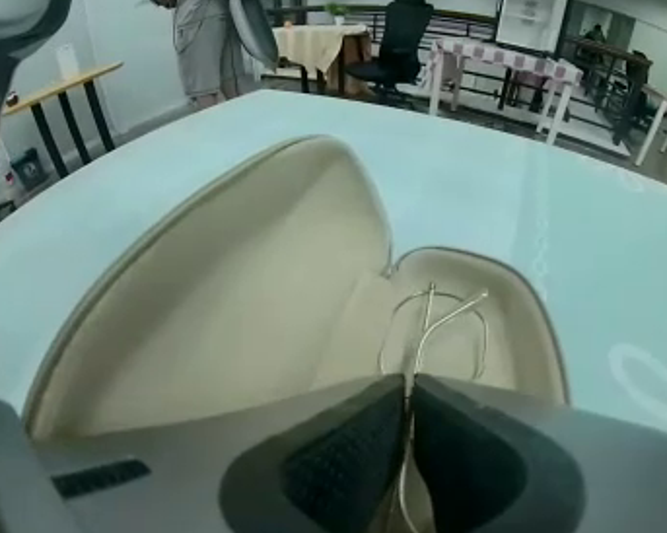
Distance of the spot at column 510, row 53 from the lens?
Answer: 130cm
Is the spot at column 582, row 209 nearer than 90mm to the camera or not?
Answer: no
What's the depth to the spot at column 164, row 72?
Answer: 276cm
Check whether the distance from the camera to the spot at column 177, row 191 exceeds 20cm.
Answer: yes
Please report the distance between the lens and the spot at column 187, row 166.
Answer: 31cm
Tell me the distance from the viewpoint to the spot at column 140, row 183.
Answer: 29cm
